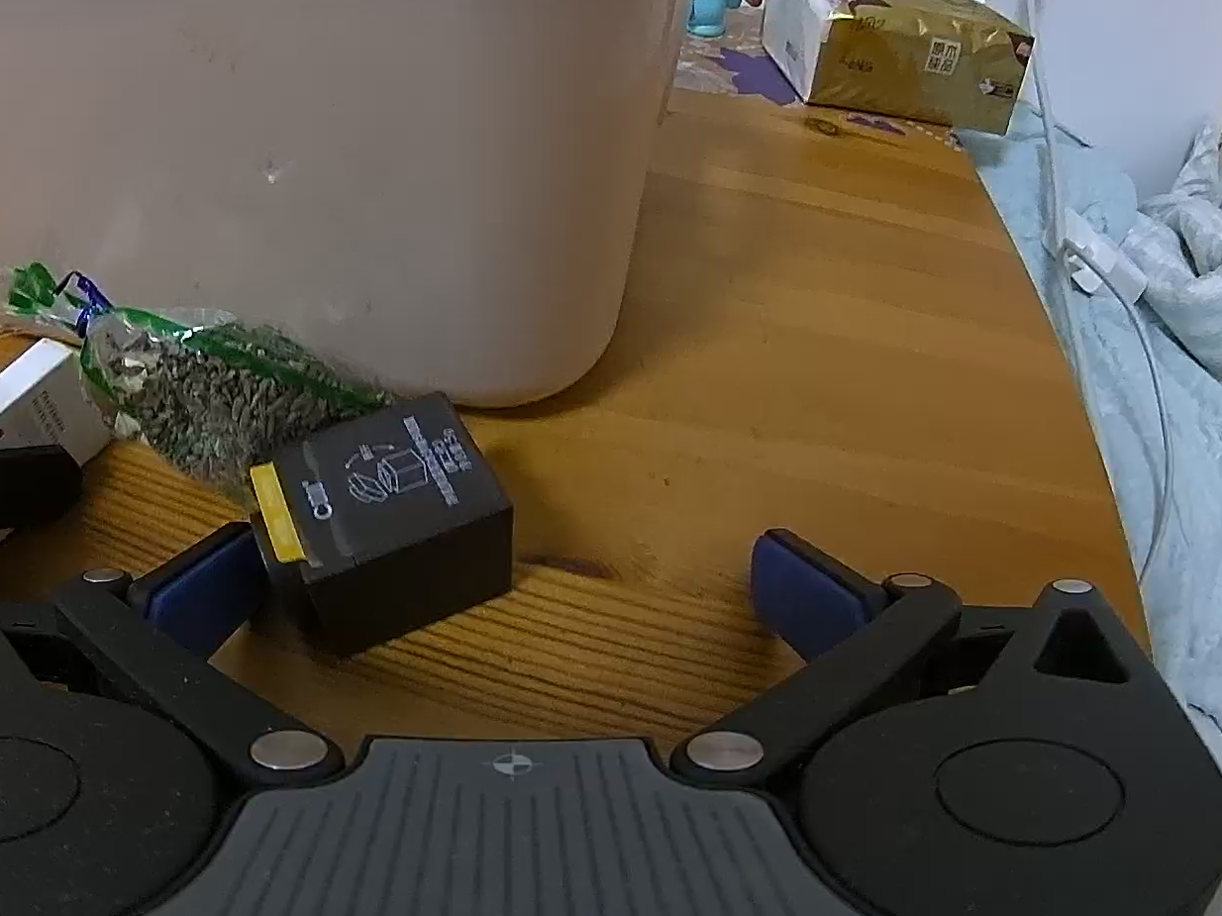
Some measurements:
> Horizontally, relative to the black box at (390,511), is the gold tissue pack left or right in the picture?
right
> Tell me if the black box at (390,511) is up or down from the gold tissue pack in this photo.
down
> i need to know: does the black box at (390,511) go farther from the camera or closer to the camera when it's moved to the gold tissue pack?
farther
